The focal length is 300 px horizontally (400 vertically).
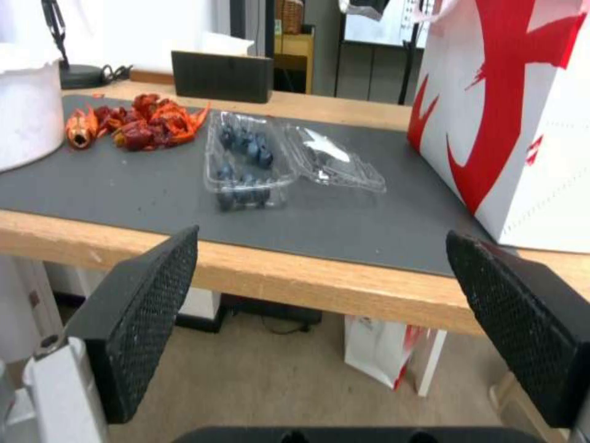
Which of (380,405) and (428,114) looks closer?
(428,114)

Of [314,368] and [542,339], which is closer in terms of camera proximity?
[542,339]

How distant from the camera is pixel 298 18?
2415 mm

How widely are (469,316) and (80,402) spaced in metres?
0.258

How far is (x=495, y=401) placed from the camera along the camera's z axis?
1.080 meters

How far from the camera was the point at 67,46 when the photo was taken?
0.890 m

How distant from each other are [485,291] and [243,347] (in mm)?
1174

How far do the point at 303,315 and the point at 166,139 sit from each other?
0.920 metres

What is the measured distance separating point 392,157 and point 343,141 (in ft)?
0.301

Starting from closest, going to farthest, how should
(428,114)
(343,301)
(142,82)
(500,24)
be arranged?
(343,301) < (500,24) < (428,114) < (142,82)

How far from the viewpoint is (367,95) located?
271.5 cm

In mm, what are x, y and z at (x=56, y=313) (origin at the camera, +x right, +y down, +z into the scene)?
(-928, 258, 1149)

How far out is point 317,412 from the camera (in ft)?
3.325

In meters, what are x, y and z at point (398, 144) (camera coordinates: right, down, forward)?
(0.190, -0.111, 0.549)

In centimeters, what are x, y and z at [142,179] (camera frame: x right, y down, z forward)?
(-19.3, -4.3, 37.2)

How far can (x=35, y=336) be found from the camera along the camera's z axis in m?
1.093

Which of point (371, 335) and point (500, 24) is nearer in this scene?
point (500, 24)

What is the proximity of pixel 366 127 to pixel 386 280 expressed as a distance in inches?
16.52

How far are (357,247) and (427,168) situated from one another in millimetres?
237

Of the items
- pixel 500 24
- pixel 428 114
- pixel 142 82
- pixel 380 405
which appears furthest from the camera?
pixel 380 405

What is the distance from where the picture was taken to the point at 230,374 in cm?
109.5

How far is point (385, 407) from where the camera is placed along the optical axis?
3.421 feet

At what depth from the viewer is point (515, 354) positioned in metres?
0.084
